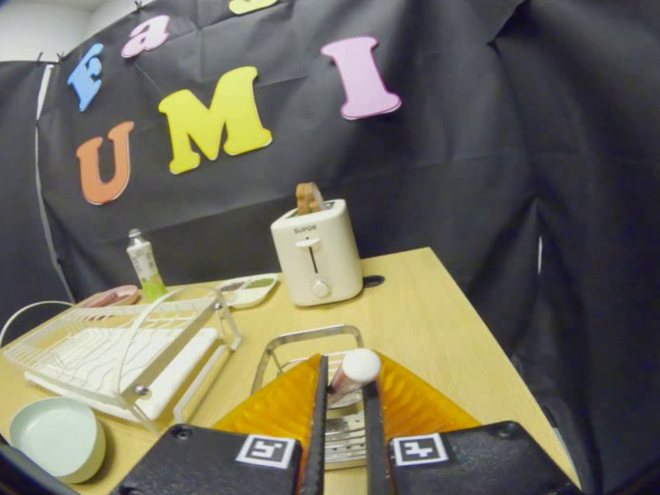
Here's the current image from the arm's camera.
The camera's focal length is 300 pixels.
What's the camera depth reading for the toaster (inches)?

18.1 in

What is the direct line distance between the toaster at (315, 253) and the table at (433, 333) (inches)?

8.8 in

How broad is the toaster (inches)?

4.8 in

